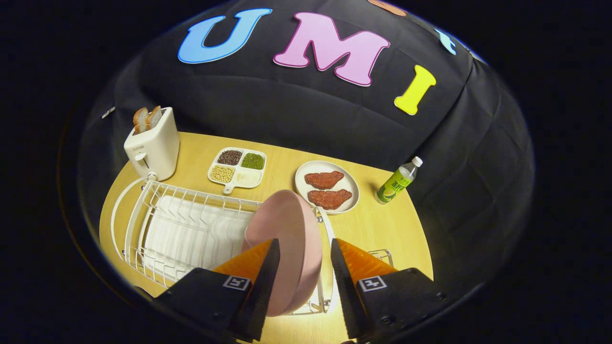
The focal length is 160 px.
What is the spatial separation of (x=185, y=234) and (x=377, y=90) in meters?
0.773

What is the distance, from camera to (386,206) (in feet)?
1.620

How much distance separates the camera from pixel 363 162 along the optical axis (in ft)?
2.584

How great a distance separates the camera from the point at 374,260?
9.3 cm

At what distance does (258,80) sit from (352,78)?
31.6 cm

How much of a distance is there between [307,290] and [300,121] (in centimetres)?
57.4

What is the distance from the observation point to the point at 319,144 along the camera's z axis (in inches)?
25.56

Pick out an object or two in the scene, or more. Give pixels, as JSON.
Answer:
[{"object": "pink plate", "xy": [287, 239]}]

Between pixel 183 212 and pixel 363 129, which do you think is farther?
pixel 363 129

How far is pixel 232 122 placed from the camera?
504mm

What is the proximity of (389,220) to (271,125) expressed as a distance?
0.568m

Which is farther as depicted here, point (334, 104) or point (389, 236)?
point (334, 104)

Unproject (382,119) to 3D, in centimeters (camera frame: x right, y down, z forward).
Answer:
(31.5, -29.3, 57.9)

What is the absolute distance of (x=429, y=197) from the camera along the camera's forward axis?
0.752m

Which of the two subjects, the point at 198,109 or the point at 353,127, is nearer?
the point at 198,109

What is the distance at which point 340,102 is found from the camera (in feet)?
1.651

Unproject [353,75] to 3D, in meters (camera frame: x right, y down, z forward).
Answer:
(0.151, -0.406, 0.412)

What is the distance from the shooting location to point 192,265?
193 mm
